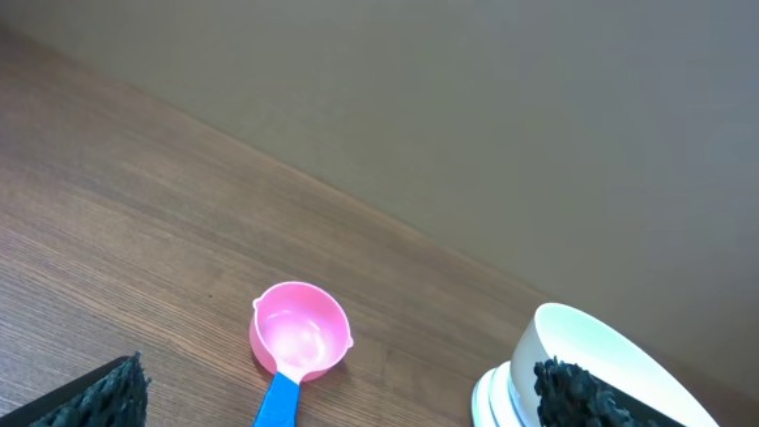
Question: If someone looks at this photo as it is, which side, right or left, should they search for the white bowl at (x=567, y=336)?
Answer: right

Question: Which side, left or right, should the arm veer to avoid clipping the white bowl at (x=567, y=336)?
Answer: left

